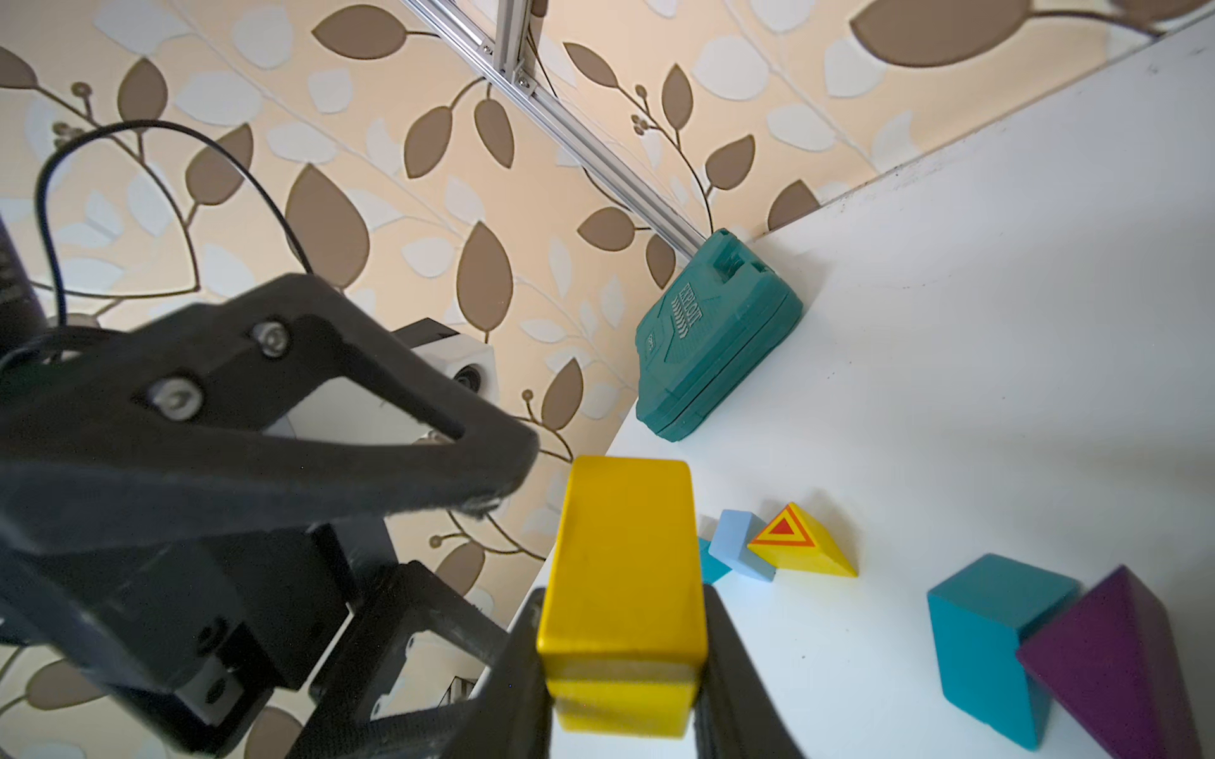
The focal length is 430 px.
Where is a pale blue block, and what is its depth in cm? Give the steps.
Pixel: (743, 545)
Endpoints: (737, 572), (757, 517)
Size in the image = √((757 − 737)² + (572 − 517)²) = 59 px
Actual size ≈ 3.5 cm
Distance = focal length × actual size ÷ size in the image = 430 × 3.5 ÷ 59 = 25.5 cm
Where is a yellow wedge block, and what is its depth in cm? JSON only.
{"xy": [625, 545], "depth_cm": 8.6}
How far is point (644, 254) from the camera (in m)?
0.734
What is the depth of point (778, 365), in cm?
38.1
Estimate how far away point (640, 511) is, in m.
0.092
